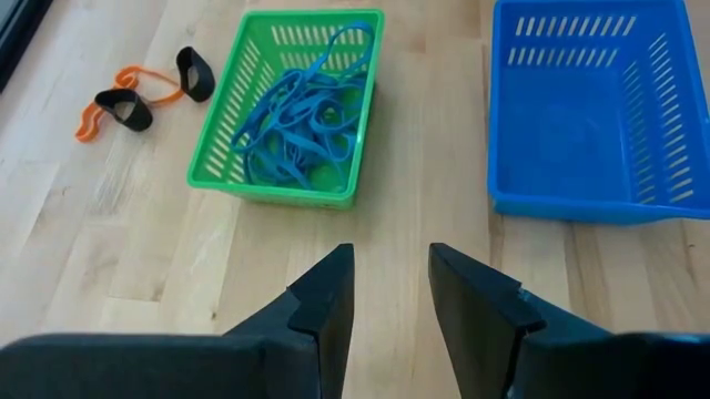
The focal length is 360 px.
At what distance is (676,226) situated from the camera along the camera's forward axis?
228 millimetres

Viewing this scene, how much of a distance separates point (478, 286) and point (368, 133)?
22.6 cm

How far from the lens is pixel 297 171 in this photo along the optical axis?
0.260 meters

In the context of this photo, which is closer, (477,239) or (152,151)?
(477,239)

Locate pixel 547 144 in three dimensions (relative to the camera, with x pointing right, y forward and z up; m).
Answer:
(0.138, 0.261, 0.043)

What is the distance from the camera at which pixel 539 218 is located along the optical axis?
0.243 meters

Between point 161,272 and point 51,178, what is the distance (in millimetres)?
157

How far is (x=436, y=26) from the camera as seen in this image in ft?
1.050

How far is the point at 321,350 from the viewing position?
62 millimetres

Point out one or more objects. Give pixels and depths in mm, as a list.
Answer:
- green basket [212, 166]: 250 mm

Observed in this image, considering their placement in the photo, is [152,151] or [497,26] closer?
[497,26]

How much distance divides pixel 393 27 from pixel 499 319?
0.320 meters

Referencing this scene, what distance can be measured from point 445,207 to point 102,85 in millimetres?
356

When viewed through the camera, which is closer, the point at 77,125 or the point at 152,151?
the point at 152,151

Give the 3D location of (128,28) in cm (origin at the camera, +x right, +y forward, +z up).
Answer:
(-24.9, 38.6, 19.0)

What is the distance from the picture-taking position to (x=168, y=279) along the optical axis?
270mm

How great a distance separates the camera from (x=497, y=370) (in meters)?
0.066

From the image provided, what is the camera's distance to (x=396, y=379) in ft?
0.725
